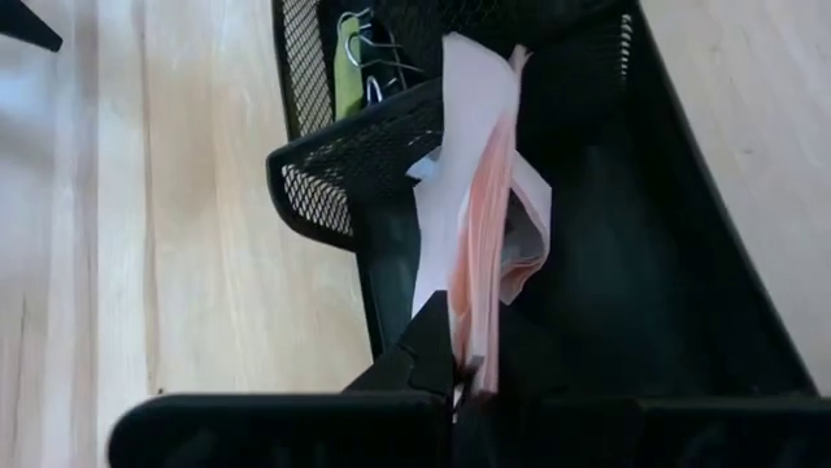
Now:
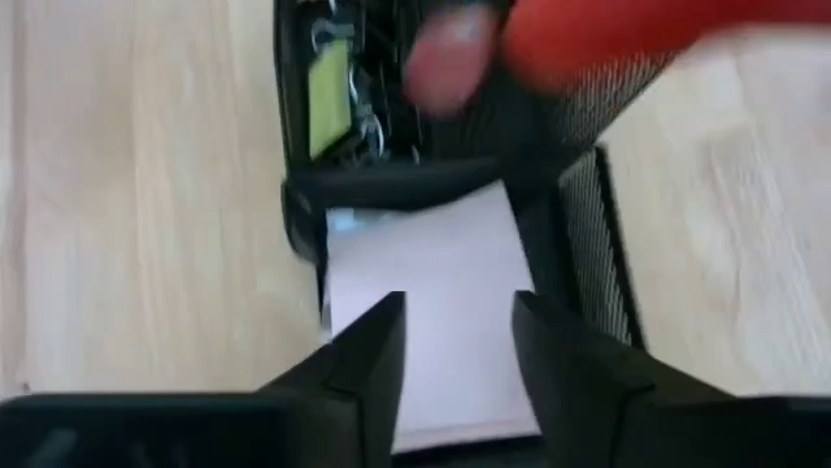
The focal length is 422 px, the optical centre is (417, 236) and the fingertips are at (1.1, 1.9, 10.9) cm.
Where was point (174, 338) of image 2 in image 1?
[254, 340]
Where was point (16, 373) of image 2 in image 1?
[156, 378]
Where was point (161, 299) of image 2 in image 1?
[242, 305]
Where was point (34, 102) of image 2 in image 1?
[155, 158]
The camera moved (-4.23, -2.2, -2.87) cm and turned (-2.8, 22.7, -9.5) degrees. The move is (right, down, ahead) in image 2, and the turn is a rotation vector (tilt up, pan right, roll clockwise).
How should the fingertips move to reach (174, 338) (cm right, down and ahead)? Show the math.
In image 1: (254, 340)
Lens distortion: small
Without the rotation = (254, 340) rotated by (2.8, -22.7, 9.5) degrees = (-4, 293)
Parallax in x = -4 - 174 = -178 px
Pixels from centre = -4 - 417 = -421 px
Depth = (focal length * move right - pixels from centre * move ahead) / parallax = (422 * (-4.23) - (-421) * (-2.87)) / (-178) = (-1785.06 - 1208.27) / (-178) = -2993.33 / (-178) = 16.8 cm
Right of the camera = (x - centre x) * depth / focal length = (174 - 417) * 16.8 / 422 = -9.7 cm
Down from the camera = (y - centre y) * depth / focal length = (338 - 236) * 16.8 / 422 = 4.1 cm
From the fingertips = (right, down, depth) - fingertips = (-9.7, 4.1, 16.8) - (1.1, 1.9, 10.9) = (-10.8, 2.2, 5.9) cm
Between the fingers? no
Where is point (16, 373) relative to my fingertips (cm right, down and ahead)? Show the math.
In image 1: (156, 378)
Lens distortion: small
Without the rotation = (156, 378) rotated by (2.8, -22.7, 9.5) degrees = (-197, 333)
Parallax in x = -197 - 16 = -213 px
Pixels from centre = -197 - 417 = -614 px
Depth = (focal length * move right - pixels from centre * move ahead) / parallax = (422 * (-4.23) - (-614) * (-2.87)) / (-213) = (-1785.06 - 1762.18) / (-213) = -3547.24 / (-213) = 16.7 cm
Right of the camera ~ -16.1 cm
Down from the camera ~ 5.5 cm
From the fingertips = (right, down, depth) - fingertips = (-16.1, 5.5, 16.7) - (1.1, 1.9, 10.9) = (-17.2, 3.6, 5.8) cm
Between the fingers? no
